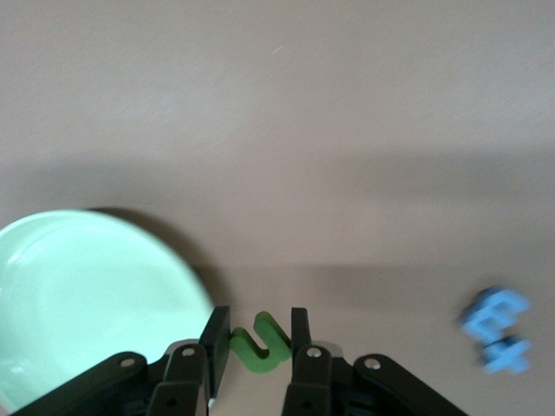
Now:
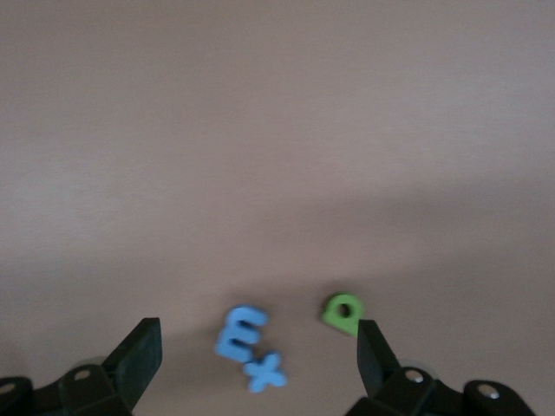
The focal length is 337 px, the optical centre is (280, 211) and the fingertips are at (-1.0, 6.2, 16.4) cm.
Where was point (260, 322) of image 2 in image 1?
[522, 308]
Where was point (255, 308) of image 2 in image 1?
[519, 293]
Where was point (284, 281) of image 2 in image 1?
out of view
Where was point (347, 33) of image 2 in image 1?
out of view
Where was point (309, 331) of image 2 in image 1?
out of view
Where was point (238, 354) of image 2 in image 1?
[489, 334]
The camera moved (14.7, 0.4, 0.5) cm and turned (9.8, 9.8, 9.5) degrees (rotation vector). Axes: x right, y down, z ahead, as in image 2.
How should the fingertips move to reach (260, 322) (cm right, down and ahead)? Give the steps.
Same point in image 1: (522, 308)
Lens distortion: small
Without the rotation = (522, 308) rotated by (-9.8, -9.8, -9.5) degrees = (469, 324)
Disparity in x = 469 - 260 = 209 px
Pixels from centre = 469 - 280 = 189 px
Depth = (focal length * move right - pixels from centre * move ahead) / disparity = (337 * 14.7 - 189 * 0.5) / 209 = (4953.9 - 94.5) / 209 = 4859.4 / 209 = 23.3 cm
Right of the camera = (x - centre x) * depth / focal length = (260 - 280) * 23.3 / 337 = -1.4 cm
Down from the camera = (y - centre y) * depth / focal length = (322 - 211) * 23.3 / 337 = 7.7 cm
Offset = (right, down, depth) - fingertips = (-1.4, 7.7, 23.3) - (-1.0, 6.2, 16.4) = (-0.4, 1.5, 6.9) cm
Between the fingers? no
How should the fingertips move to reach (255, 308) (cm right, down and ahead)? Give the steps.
Same point in image 1: (519, 293)
Lens distortion: small
Without the rotation = (519, 293) rotated by (-9.8, -9.8, -9.5) degrees = (463, 310)
Disparity in x = 463 - 255 = 208 px
Pixels from centre = 463 - 280 = 183 px
Depth = (focal length * move right - pixels from centre * move ahead) / disparity = (337 * 14.7 - 183 * 0.5) / 208 = (4953.9 - 91.5) / 208 = 4862.4 / 208 = 23.4 cm
Right of the camera = (x - centre x) * depth / focal length = (255 - 280) * 23.4 / 337 = -1.7 cm
Down from the camera = (y - centre y) * depth / focal length = (308 - 211) * 23.4 / 337 = 6.7 cm
Offset = (right, down, depth) - fingertips = (-1.7, 6.7, 23.4) - (-1.0, 6.2, 16.4) = (-0.7, 0.5, 7.0) cm
Between the fingers? no
